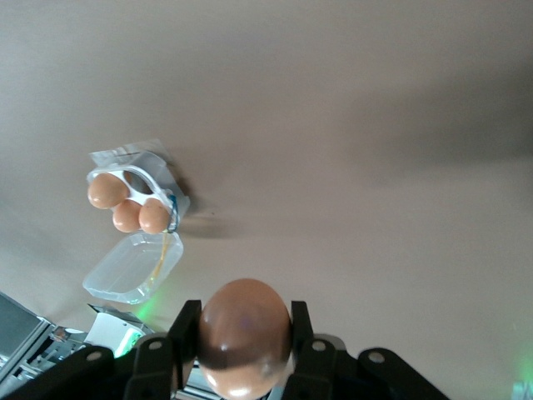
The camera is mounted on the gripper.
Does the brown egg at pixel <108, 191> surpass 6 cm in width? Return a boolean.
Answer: false
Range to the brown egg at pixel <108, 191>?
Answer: ~37.8 cm
